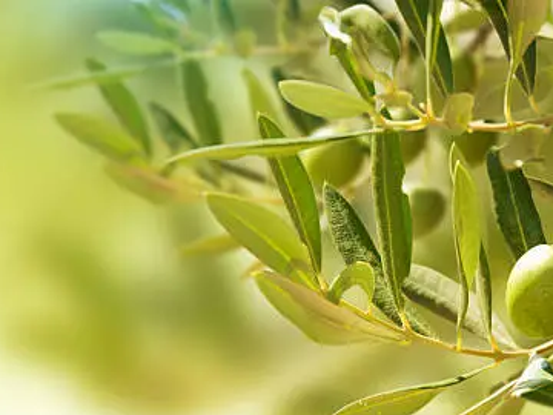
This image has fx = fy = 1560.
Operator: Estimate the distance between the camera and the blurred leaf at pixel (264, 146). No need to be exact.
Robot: ~33 cm
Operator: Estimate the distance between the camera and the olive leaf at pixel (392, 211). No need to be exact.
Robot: ~36 cm
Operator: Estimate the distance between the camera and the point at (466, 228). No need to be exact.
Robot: ~35 cm
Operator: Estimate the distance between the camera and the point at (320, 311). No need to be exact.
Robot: ~37 cm
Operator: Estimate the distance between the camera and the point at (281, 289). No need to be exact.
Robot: ~37 cm
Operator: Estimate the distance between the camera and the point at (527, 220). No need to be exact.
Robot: ~37 cm
